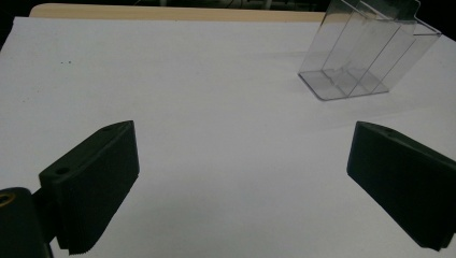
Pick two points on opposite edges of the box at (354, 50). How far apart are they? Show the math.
Physical span ~ 13.5 cm
Opposite edges: (309, 50), (426, 50)
Apparent span = 426 - 309 = 117 px
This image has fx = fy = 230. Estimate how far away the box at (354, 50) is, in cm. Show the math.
Depth = focal length * physical span / apparent span = 230 * 13.5 / 117 = 26.5 cm
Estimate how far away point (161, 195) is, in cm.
17.7
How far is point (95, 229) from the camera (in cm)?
6.8
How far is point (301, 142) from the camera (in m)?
0.237
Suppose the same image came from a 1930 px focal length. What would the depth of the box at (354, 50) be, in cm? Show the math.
Depth = focal length * physical span / apparent span = 1930 * 13.5 / 117 = 222.7 cm
